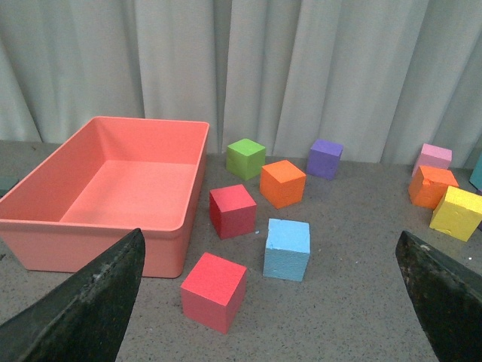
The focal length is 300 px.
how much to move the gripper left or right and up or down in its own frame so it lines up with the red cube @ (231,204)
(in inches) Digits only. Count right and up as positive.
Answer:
[-0.9, -7.6]
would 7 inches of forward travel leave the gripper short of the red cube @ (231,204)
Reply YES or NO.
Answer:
YES.
